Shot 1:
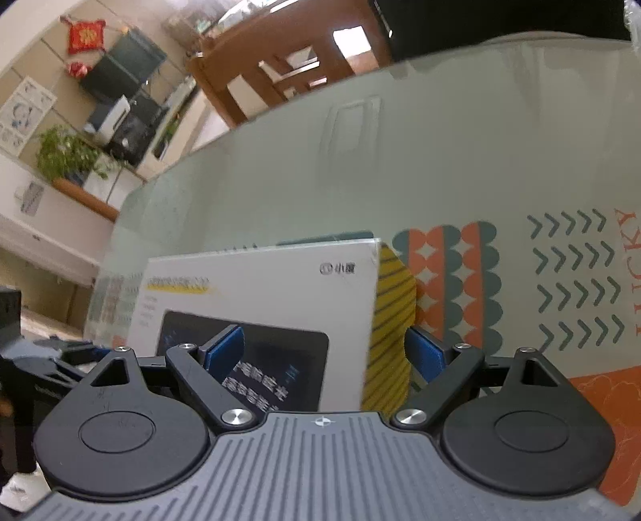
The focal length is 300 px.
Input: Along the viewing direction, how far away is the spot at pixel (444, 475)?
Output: The range from the camera to the spot at pixel (444, 475) is 1.5 inches.
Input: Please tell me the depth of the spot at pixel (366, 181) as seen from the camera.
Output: The estimated depth of the spot at pixel (366, 181) from the camera is 10.1 inches.
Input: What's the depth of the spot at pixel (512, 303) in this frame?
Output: The spot at pixel (512, 303) sits 6.3 inches from the camera.
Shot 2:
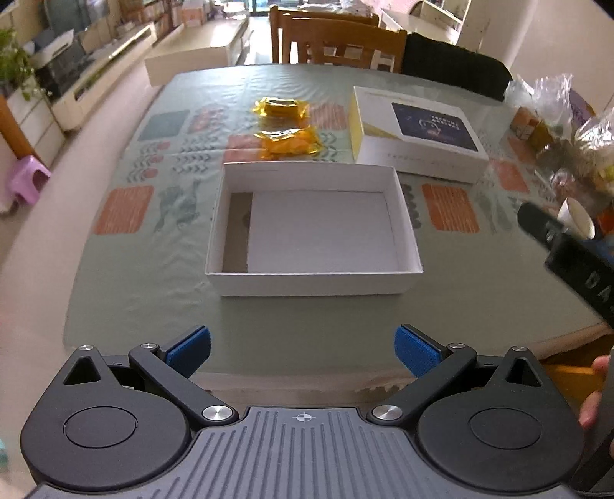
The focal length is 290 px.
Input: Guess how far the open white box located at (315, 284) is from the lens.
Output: The open white box located at (315, 284) has a depth from the camera of 13.1 inches.
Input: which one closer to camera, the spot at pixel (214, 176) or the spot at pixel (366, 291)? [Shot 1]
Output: Weighing the spot at pixel (214, 176) against the spot at pixel (366, 291) for camera distance, the nearer is the spot at pixel (366, 291).
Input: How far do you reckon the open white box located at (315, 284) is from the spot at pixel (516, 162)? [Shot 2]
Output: The distance of the open white box located at (315, 284) from the spot at pixel (516, 162) is about 24.6 inches.
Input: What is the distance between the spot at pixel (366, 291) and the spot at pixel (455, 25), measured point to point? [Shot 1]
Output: Measured in 3D, the distance from the spot at pixel (366, 291) to the spot at pixel (455, 25) is 15.4 inches.
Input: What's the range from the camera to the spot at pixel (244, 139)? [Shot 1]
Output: From the lens, the spot at pixel (244, 139) is about 15.9 inches away.
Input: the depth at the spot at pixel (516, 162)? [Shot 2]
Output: The distance between the lens and the spot at pixel (516, 162) is 21.3 inches.
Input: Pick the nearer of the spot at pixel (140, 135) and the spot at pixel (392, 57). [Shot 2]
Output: In the comparison between the spot at pixel (140, 135) and the spot at pixel (392, 57), the closer to the camera is the spot at pixel (140, 135).
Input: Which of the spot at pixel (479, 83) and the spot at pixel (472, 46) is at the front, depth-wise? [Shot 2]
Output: For the spot at pixel (479, 83) versus the spot at pixel (472, 46), closer to the camera is the spot at pixel (479, 83).
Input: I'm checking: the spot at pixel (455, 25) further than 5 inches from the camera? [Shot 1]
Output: Yes.
